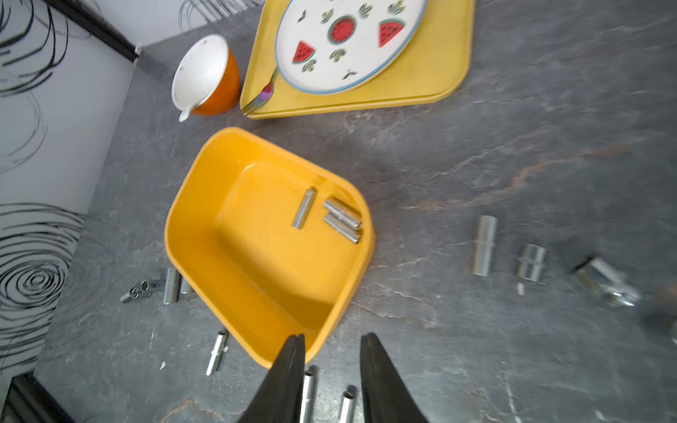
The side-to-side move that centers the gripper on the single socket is 3.4 cm to the left.
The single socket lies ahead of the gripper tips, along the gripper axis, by 18.6 cm.
